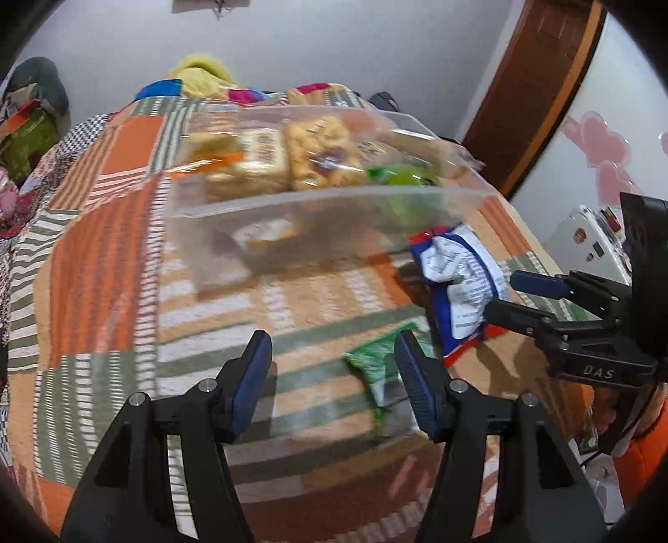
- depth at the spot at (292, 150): 159 mm.
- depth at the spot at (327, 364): 151 mm.
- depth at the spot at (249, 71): 1040 mm.
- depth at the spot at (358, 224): 176 mm.
